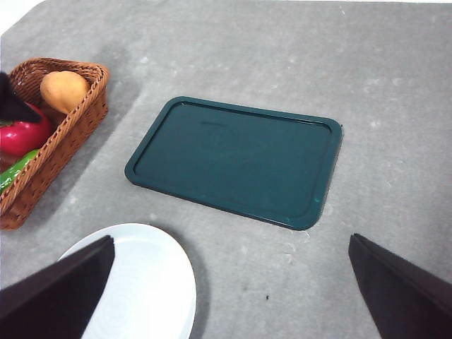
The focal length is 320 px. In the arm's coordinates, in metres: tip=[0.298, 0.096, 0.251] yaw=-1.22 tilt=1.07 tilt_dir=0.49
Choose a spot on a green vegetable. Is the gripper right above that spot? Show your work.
Green vegetable: pixel (18, 170)
Where the gripper would land: below the image
Error right in the image ≈ -0.336 m
Error up in the image ≈ 0.217 m
Image right, in the arm's axes = (cos(yaw), sin(yaw)) = (cos(-1.22), sin(-1.22)) = (0.344, -0.939)
Image up, in the arm's axes = (-sin(yaw), cos(yaw)) = (0.939, 0.344)
Move = error right · image right + error up · image up = -0.336 · (0.344, -0.939) + 0.217 · (0.939, 0.344) = (0.088, 0.390) m
New position = tip + move = (0.298, 0.096) + (0.088, 0.390) = (0.386, 0.486) m
Length of the move = √(0.088² + 0.390²) = 0.400 m
Lined up (within 0.02 m)? 0.400 ≥ 0.02, so no
